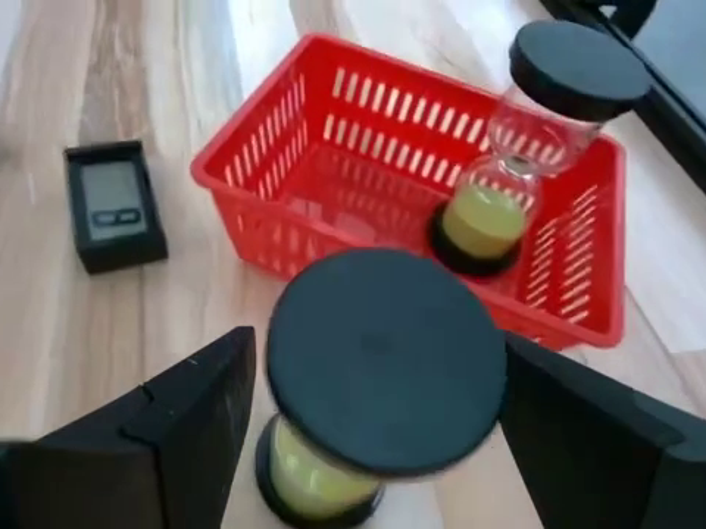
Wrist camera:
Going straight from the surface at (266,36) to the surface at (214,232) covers 17.4 centimeters.
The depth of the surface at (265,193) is 22.3 centimeters.
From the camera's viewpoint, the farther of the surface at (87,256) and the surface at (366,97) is the surface at (366,97).
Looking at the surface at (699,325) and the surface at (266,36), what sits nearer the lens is the surface at (699,325).
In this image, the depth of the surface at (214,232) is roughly 21.8 centimeters.
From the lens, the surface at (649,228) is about 27.7 centimeters away.
